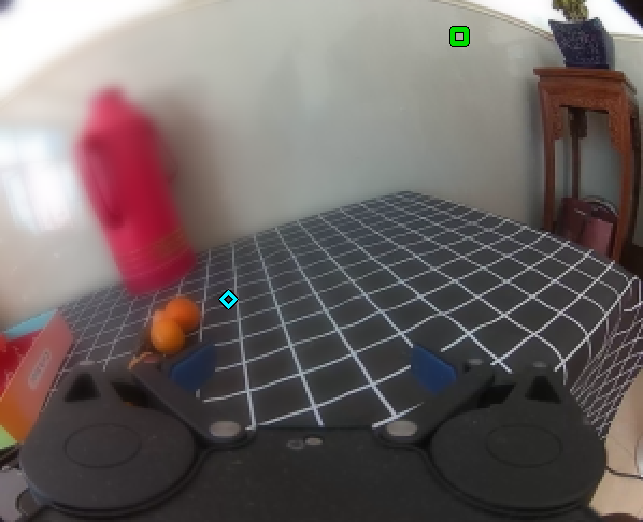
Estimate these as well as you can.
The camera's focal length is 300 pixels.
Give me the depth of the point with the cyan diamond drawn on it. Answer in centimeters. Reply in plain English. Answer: In this image, the depth of the point with the cyan diamond drawn on it is roughly 36.9 centimetres.
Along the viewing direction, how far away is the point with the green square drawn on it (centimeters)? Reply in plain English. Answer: The estimated depth of the point with the green square drawn on it from the camera is 54.6 centimetres.
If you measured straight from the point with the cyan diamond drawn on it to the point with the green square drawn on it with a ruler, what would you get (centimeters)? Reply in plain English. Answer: Taking depth into account, the point with the cyan diamond drawn on it and the point with the green square drawn on it are 86.3 centimetres apart.
